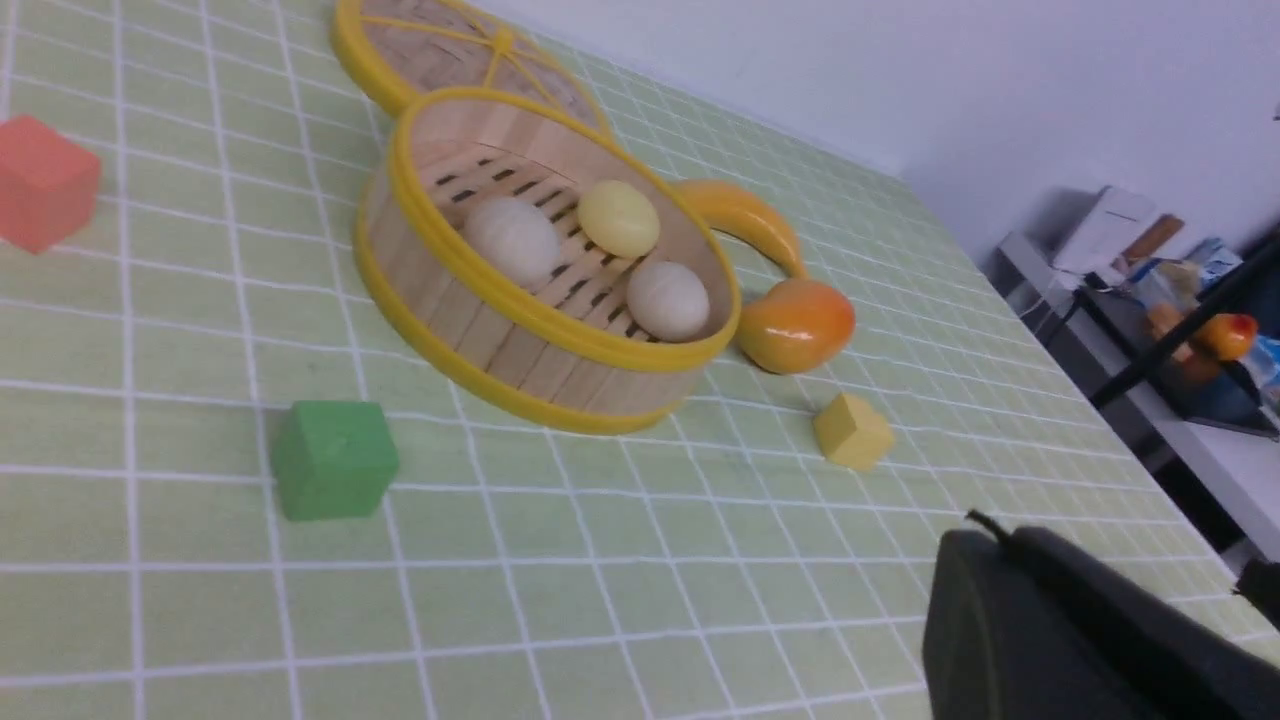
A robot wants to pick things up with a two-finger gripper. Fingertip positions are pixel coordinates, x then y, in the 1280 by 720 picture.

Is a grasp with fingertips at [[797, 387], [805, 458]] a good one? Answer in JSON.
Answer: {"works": false, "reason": "slips"}

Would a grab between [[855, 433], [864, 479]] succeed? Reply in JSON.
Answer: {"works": true}

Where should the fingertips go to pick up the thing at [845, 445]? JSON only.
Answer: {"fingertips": [[799, 407], [889, 476]]}

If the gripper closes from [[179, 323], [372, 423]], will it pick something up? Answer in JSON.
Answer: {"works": false, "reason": "slips"}

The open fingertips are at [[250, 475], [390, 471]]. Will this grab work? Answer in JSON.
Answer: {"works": true}

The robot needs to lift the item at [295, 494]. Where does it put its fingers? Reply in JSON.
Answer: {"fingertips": [[228, 414], [426, 510]]}

